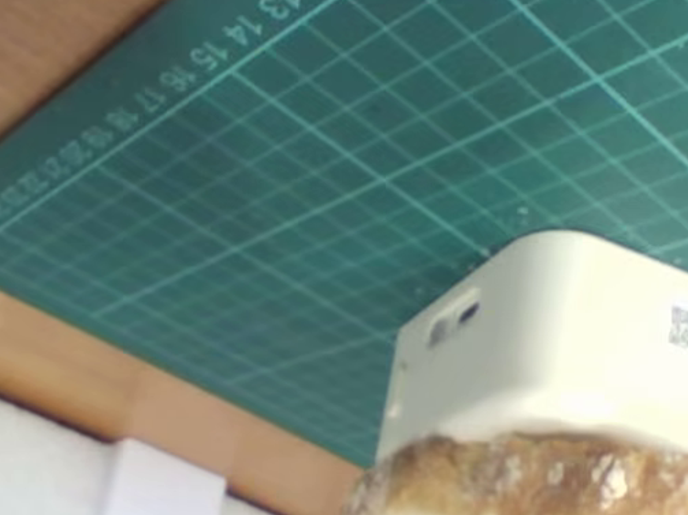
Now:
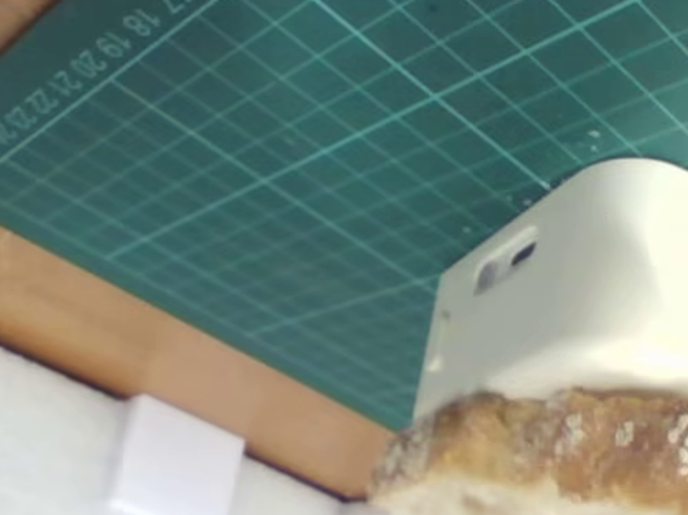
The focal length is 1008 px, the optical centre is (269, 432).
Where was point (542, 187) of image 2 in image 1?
[482, 255]
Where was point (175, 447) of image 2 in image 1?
[160, 487]
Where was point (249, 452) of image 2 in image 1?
[231, 491]
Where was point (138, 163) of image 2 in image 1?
[121, 233]
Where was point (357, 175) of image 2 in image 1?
[319, 243]
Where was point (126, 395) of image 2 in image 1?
[113, 439]
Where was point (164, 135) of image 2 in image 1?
[144, 210]
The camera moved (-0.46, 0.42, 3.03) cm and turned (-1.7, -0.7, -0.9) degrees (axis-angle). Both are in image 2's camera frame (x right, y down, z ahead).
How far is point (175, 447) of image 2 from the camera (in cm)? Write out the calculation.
Match in image 1: (160, 487)
Lens distortion: small
Without the rotation = (160, 487) rotated by (1.7, 0.7, 0.9) degrees = (172, 455)
Parallax in y = 455 − 447 = 8 px, too small to triangulate
Depth by eye ≈ 53.3 cm
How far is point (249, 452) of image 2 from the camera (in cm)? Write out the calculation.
Match in image 1: (231, 491)
Lens distortion: small
Without the rotation = (231, 491) rotated by (1.7, 0.7, 0.9) degrees = (243, 461)
Parallax in y = 461 − 452 = 9 px, too small to triangulate
Depth by eye ≈ 57.2 cm
